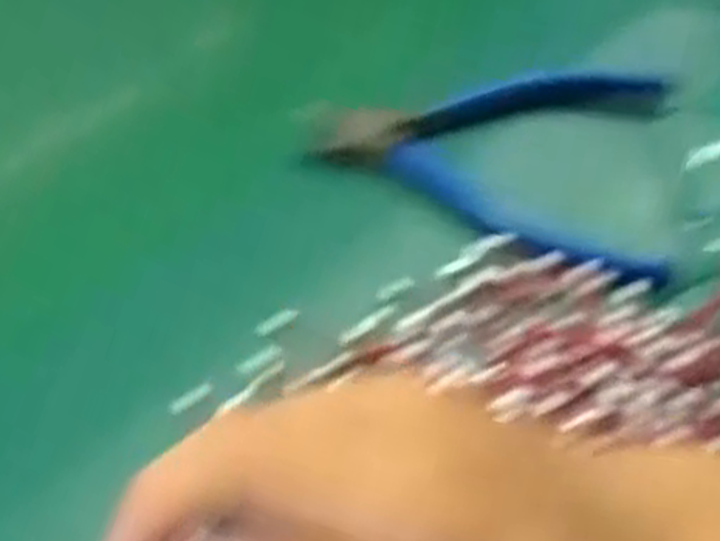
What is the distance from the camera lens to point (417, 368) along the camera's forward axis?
0.384 m

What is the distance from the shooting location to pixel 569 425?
372 millimetres

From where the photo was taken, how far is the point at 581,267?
415 mm

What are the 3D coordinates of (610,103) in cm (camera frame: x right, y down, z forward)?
(10.1, -6.8, 48.9)

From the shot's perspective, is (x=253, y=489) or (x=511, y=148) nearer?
(x=253, y=489)

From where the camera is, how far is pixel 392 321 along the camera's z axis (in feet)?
1.310

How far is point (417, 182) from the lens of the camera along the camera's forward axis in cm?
44.6

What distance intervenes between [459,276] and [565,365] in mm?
54

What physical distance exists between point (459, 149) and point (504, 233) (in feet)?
0.132

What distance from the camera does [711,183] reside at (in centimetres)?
45.9

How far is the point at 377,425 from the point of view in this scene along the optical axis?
248mm

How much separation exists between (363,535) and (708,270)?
0.752 ft

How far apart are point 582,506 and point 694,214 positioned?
21.9cm

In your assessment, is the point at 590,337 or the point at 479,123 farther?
the point at 479,123

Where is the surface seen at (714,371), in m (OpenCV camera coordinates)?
(0.114, 0.032, 0.397)

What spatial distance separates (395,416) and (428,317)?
0.504 ft

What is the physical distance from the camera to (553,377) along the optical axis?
1.250ft

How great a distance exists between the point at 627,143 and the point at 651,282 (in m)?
0.082

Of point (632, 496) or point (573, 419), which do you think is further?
point (573, 419)

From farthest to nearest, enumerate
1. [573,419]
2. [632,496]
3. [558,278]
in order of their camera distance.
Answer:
[558,278]
[573,419]
[632,496]

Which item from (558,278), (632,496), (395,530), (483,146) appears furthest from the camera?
(483,146)

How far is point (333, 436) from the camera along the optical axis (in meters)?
0.246

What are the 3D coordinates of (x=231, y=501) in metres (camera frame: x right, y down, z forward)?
(-0.026, 0.047, 0.243)
